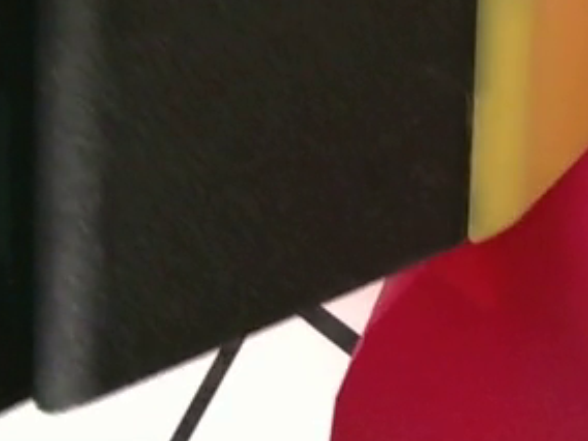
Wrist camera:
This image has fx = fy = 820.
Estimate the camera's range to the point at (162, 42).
about 5.8 cm
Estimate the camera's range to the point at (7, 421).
about 18.8 cm
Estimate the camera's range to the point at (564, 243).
about 11.9 cm
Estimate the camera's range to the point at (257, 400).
about 15.0 cm
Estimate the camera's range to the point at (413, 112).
about 6.6 cm
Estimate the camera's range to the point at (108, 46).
about 5.7 cm
